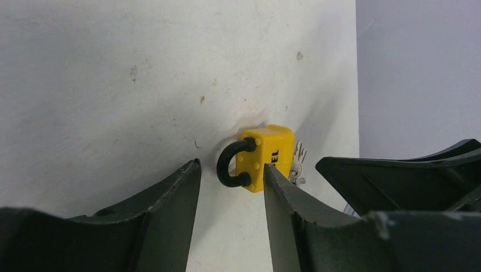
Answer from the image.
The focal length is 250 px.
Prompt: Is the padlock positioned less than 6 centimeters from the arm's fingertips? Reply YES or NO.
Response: YES

